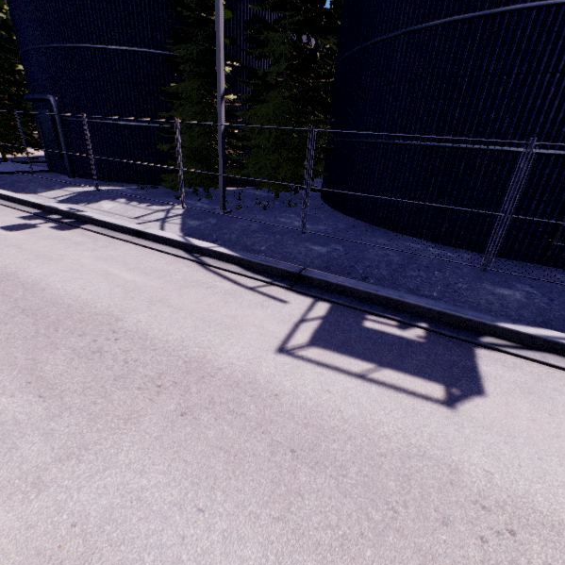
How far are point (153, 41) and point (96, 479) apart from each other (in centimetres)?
1776

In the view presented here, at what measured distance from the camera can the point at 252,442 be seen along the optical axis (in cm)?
313

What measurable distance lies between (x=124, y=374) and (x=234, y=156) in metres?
13.6

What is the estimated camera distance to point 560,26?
6.95 metres

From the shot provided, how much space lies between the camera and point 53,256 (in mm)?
7224

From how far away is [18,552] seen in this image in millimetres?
2230

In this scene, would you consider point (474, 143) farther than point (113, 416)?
Yes

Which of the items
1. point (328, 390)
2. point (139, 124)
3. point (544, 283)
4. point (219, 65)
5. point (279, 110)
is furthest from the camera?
point (139, 124)

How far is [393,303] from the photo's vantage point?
5.82 meters

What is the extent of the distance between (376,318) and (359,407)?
7.44ft

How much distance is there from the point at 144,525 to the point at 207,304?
3.58 metres

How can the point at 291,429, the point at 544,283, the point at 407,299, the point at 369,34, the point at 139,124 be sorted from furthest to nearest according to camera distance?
the point at 139,124 → the point at 369,34 → the point at 544,283 → the point at 407,299 → the point at 291,429

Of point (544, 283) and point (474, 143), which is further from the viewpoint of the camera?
point (474, 143)

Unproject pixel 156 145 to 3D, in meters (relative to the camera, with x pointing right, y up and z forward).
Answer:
(-6.60, 7.15, 15.92)

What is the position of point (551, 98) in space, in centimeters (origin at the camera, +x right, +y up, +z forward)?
(667, 455, 739)

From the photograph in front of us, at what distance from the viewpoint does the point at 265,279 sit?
6.63 metres

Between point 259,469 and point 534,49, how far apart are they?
10791 millimetres

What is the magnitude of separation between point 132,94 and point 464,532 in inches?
747

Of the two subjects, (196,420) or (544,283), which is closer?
(196,420)

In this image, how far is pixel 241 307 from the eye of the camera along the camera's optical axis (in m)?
5.63

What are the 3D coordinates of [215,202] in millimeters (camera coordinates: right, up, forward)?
(-3010, 3609, 13680)

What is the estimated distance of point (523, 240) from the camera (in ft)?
28.2

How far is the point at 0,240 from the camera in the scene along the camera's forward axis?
26.1 ft
